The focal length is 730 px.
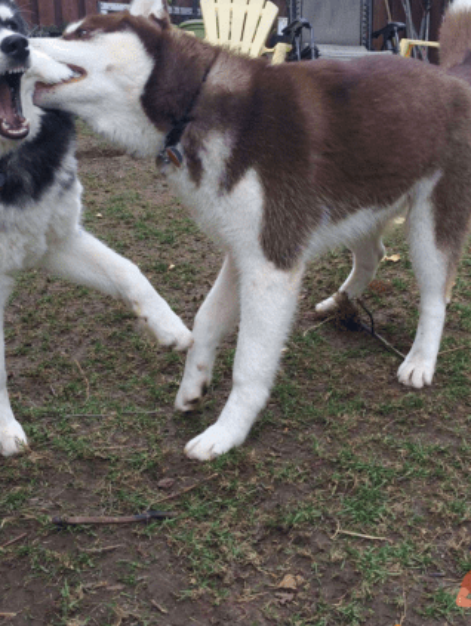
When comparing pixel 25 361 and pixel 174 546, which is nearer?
pixel 174 546

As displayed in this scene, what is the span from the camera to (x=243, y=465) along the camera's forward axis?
234cm

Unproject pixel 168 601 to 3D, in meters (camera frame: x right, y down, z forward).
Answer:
(-0.17, 0.71, 1.82)

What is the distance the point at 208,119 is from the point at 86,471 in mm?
1187

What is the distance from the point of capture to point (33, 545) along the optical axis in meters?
2.02

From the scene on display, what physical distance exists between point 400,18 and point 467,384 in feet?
29.9

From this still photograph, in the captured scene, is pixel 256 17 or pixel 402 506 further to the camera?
pixel 256 17

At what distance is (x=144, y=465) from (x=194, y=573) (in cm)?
52

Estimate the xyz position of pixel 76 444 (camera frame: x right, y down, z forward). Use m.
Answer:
(-0.54, 0.44, 2.47)

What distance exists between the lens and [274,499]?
2195 millimetres

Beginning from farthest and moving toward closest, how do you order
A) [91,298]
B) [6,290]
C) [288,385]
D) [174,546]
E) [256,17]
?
[256,17]
[91,298]
[288,385]
[6,290]
[174,546]

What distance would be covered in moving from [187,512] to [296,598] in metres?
0.43

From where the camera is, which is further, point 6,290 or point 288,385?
point 288,385

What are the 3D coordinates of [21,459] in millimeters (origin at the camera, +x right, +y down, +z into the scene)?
(-706, 482, 2401)

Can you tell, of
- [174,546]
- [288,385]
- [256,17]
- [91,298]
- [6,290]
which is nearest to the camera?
[174,546]

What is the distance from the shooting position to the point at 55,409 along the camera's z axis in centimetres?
270

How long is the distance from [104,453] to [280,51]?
5.99 m

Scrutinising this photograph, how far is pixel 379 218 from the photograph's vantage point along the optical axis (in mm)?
2707

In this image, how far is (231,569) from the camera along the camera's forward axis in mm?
1914

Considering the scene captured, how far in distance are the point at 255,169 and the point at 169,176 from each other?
0.28 m

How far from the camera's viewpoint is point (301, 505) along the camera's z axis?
215cm

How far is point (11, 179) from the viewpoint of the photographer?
7.35 feet

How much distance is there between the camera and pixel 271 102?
230 cm
